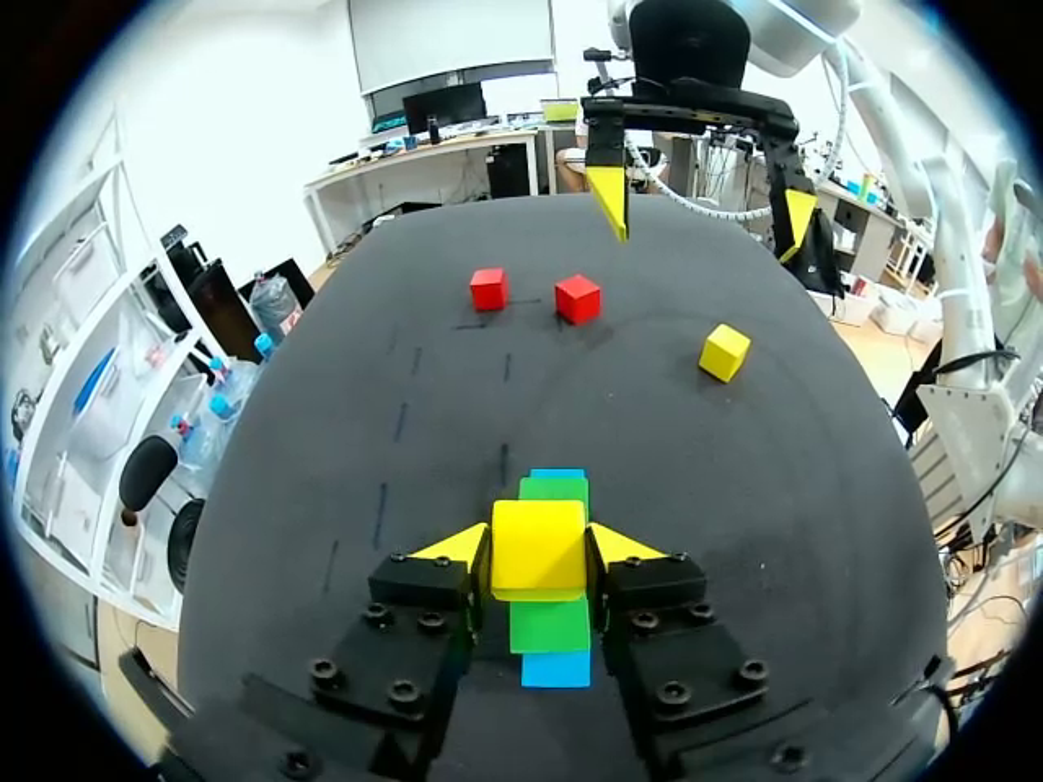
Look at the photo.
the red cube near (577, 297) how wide 4 centimetres
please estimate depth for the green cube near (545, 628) 11 centimetres
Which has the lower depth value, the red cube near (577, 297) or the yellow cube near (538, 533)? The yellow cube
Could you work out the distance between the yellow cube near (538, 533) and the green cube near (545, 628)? 4 centimetres
